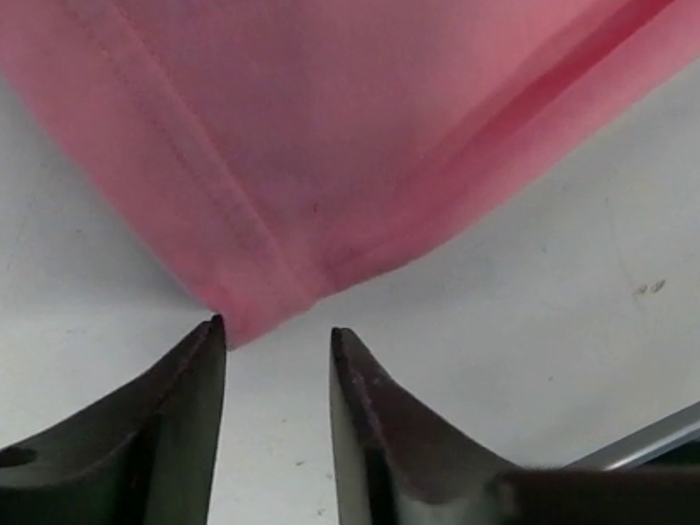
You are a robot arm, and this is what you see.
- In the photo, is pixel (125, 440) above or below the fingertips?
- Below.
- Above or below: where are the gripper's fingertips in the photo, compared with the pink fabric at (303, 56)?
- Below.
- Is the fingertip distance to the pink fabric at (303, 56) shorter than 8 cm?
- Yes.
